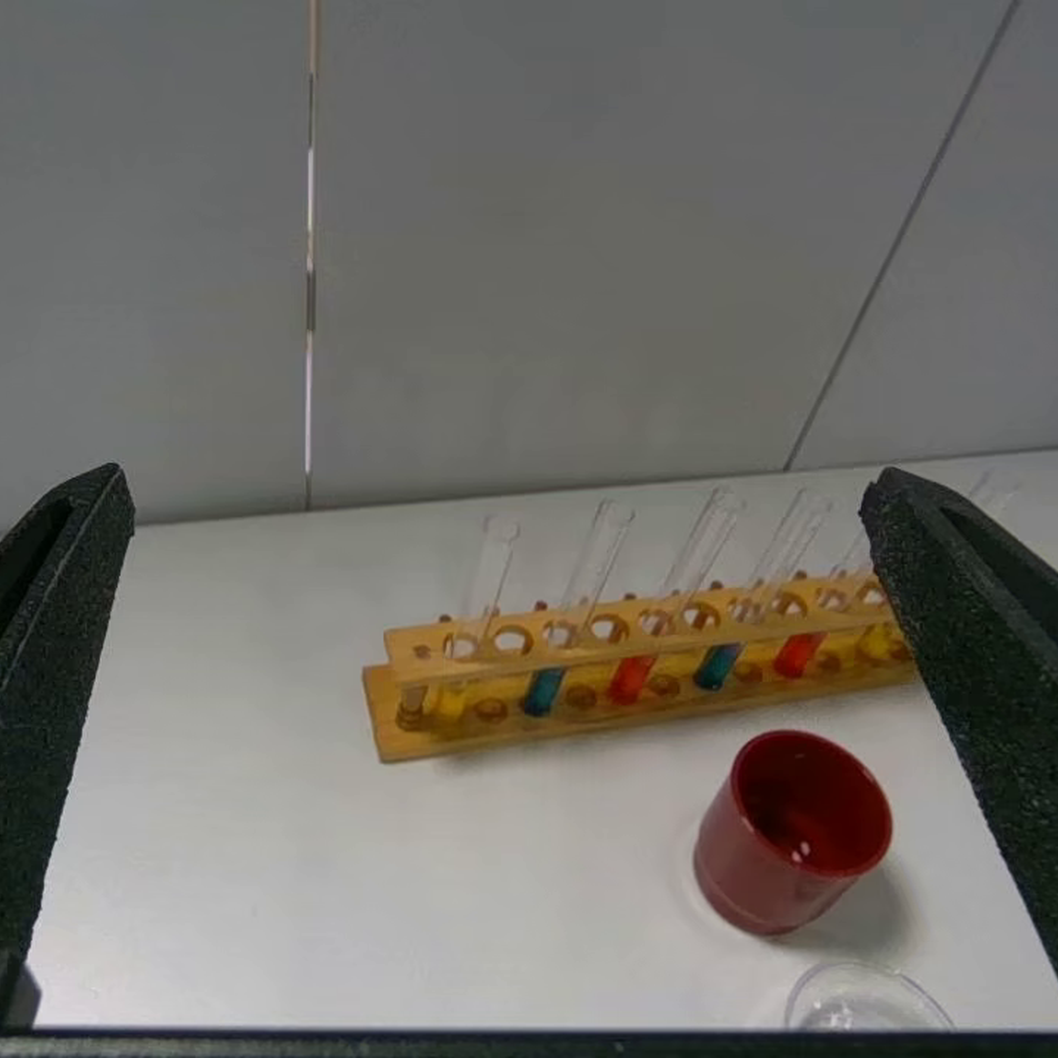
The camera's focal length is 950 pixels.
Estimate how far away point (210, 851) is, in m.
0.517
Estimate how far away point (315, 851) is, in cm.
52.2
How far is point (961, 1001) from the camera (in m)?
0.492
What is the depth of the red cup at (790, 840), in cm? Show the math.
Actual span: about 10.8 cm
Edge pixels: (743, 929), (841, 748)
Apparent span = sqrt((841 - 743)^2 + (929 - 748)^2) = 206 px
Distance = focal length * actual span / apparent span = 950 * 10.8 / 206 = 49.8 cm
